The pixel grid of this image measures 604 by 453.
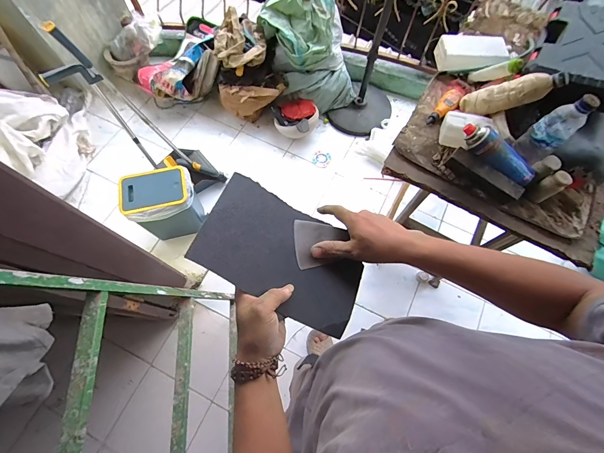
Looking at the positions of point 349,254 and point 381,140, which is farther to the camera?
point 381,140

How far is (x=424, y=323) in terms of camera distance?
39.3 centimetres

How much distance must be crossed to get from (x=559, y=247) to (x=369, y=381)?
72.3 centimetres

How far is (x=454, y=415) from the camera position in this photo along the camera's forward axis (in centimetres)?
21.8

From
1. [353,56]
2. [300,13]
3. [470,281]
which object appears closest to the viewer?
[470,281]

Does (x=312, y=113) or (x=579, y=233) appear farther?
(x=312, y=113)

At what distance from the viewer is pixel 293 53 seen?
144.0 cm

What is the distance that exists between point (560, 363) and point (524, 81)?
0.725m

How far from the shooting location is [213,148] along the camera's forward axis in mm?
1667

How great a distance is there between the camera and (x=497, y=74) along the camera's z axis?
82.4 cm

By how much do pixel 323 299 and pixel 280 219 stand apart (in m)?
0.124

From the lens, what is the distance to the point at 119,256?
76.5cm

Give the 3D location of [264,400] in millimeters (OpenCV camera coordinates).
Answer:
(-42, 193, 335)

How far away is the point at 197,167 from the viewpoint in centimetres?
146.2

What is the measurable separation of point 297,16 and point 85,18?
1145 mm

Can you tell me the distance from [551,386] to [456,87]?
2.990 feet

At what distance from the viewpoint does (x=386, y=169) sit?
797 mm

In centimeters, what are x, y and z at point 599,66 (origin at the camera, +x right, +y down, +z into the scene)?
(75.1, -40.2, 76.2)

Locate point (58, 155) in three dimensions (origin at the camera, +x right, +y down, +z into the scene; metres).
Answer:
(-1.180, -0.341, 1.460)

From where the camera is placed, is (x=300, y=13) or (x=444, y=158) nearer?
(x=444, y=158)

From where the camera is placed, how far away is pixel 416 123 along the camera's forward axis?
2.729 feet

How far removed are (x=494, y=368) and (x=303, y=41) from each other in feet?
5.072

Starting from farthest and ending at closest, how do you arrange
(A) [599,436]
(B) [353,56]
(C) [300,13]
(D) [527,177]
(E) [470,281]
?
(B) [353,56]
(C) [300,13]
(D) [527,177]
(E) [470,281]
(A) [599,436]
